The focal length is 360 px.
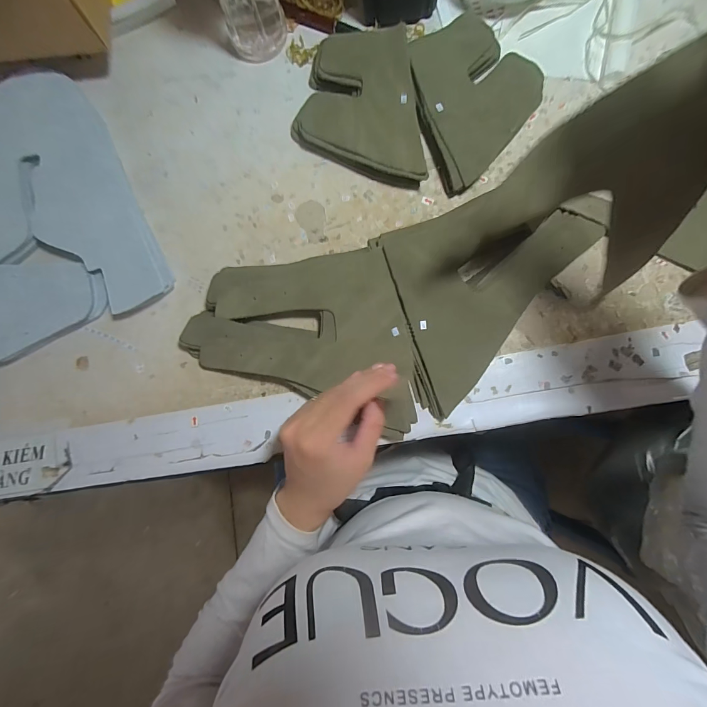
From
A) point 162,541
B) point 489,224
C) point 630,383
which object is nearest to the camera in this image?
point 489,224

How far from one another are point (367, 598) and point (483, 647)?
58mm

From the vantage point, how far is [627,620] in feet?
0.546

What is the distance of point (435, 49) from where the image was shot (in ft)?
1.119

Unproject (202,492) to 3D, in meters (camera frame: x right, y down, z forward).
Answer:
(-0.509, 0.466, 1.200)

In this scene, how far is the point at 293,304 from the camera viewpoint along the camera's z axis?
1.062 ft

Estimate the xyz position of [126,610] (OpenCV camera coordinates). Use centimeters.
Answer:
(-78.5, 89.1, 123.7)

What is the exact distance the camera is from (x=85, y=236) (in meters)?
0.347

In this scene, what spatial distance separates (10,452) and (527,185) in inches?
19.54

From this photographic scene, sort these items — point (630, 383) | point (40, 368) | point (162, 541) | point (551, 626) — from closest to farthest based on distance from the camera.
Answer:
1. point (551, 626)
2. point (630, 383)
3. point (40, 368)
4. point (162, 541)

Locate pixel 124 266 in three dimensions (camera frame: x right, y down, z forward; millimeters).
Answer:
(-216, -82, 337)

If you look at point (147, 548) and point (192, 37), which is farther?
point (147, 548)

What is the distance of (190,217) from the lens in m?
0.359

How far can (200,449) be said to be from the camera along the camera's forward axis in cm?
32.9

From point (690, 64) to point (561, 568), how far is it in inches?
9.75

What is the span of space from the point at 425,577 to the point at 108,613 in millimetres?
1572

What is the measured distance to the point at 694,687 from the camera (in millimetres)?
150

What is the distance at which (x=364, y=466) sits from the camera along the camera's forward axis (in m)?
0.270

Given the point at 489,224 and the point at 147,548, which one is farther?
the point at 147,548

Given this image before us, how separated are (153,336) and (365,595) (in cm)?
29.3

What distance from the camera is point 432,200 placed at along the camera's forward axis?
0.345 meters

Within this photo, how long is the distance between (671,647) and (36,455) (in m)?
0.484

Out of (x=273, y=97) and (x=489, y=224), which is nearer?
(x=489, y=224)
